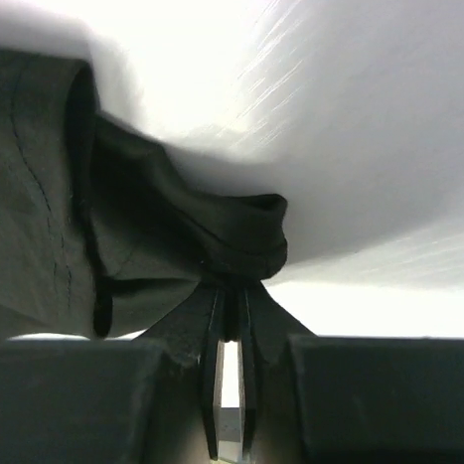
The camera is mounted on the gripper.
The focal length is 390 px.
The gripper needs to line up with the black cloth near (66,226); what side-to-side move does that take? In centimetres, please. 5.0 centimeters to the left
